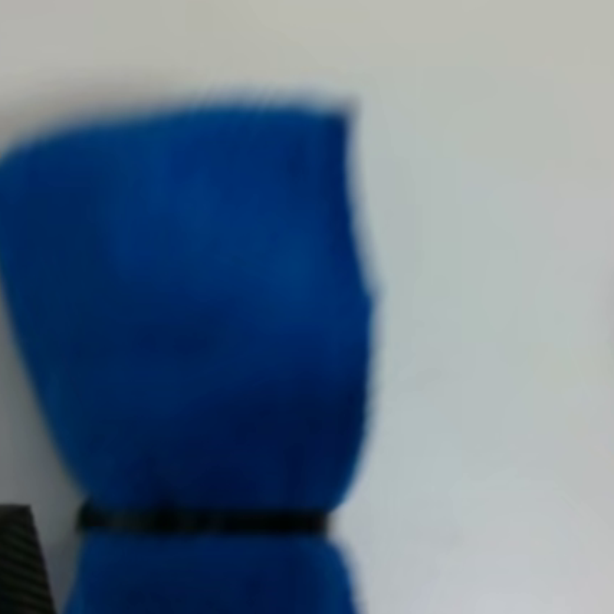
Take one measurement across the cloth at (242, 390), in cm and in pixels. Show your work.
Physical size ≈ 7.6 cm
Edge pixels: (45, 414), (369, 375)
Apparent size = √((369 − 45)² + (414 − 375)²) = 326 px
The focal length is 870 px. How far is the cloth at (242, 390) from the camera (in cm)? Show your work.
Depth = focal length × physical size ÷ apparent size = 870 × 7.6 ÷ 326 = 20.3 cm
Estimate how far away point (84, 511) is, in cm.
19.4
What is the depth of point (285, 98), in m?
0.223
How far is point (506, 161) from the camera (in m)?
0.248
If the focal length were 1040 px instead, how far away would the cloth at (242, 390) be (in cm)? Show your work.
Depth = focal length × physical size ÷ apparent size = 1040 × 7.6 ÷ 326 = 24.2 cm
